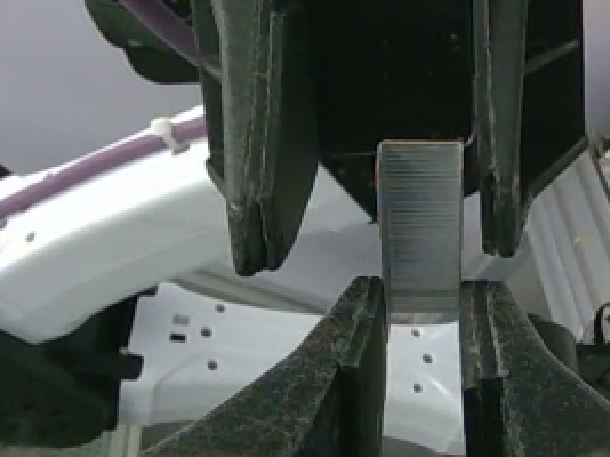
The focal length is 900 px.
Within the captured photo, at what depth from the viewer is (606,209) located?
0.69 meters

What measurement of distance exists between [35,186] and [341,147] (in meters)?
0.23

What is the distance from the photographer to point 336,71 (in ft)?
0.67

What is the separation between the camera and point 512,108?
13.9 centimetres

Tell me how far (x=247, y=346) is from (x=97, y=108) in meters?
0.33

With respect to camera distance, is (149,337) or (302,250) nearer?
(149,337)

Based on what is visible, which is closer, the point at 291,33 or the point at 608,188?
the point at 291,33

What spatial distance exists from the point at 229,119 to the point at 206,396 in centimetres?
35.0

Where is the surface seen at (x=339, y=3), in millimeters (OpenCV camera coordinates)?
(8, -50, 199)

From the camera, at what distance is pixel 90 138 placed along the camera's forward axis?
76.3cm

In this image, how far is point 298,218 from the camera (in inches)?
6.59

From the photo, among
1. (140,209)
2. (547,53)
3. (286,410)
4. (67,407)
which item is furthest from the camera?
(67,407)

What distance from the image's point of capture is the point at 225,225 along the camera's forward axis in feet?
1.23

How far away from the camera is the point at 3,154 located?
0.78 metres

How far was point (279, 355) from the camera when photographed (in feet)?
1.60

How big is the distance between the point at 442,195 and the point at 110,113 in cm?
63.5

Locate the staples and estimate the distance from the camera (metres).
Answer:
(419,229), 0.140 metres

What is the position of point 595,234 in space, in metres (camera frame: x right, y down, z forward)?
(0.231, 0.005, 0.695)
